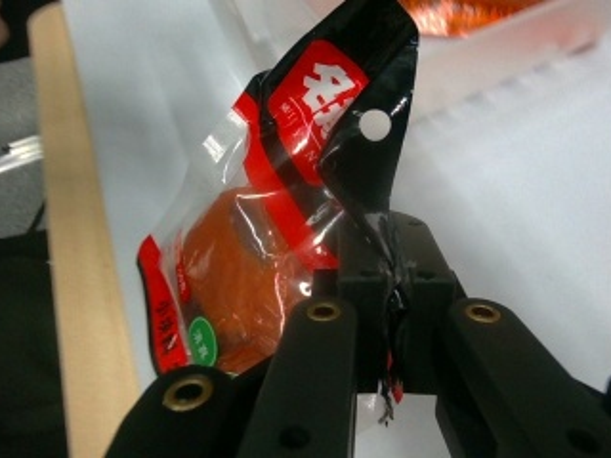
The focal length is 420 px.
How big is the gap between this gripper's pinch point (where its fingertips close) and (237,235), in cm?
3.7

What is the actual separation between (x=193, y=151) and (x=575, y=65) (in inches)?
9.28

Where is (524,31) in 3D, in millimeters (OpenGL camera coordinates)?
(110, 100, -200)

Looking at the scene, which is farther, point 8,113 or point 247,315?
point 8,113

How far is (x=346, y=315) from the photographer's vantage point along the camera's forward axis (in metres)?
0.070

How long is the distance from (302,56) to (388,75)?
0.026 metres

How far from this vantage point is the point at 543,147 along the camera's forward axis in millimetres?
211

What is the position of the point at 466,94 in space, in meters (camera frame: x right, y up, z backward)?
(0.092, 0.077, -0.229)

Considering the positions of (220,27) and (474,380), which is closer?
(474,380)

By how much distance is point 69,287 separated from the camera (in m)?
0.232

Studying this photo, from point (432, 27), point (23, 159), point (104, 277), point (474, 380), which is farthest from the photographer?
point (23, 159)

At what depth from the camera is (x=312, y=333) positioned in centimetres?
6.6

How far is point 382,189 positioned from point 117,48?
293mm

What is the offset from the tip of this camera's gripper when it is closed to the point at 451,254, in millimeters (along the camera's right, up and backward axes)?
(50, -6, -77)

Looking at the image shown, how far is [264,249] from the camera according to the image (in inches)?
4.36

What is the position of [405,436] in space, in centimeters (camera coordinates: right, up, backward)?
(3.8, -7.8, -15.3)

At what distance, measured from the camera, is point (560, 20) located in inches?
8.06

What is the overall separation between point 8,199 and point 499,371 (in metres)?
1.392

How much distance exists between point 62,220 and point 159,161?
70 mm

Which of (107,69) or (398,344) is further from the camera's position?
(107,69)

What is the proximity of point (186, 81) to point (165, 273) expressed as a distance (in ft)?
0.571

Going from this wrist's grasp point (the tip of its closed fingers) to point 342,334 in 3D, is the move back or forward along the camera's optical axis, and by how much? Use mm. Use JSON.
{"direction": "back", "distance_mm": 46}

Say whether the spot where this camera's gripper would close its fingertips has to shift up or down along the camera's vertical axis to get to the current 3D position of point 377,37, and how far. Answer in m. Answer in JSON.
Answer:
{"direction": "up", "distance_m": 0.052}

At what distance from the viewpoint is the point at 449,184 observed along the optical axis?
209 mm

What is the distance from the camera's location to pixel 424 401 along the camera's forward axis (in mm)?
158

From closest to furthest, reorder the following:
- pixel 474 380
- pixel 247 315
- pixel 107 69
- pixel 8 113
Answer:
pixel 474 380 < pixel 247 315 < pixel 107 69 < pixel 8 113

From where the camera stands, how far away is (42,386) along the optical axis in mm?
234
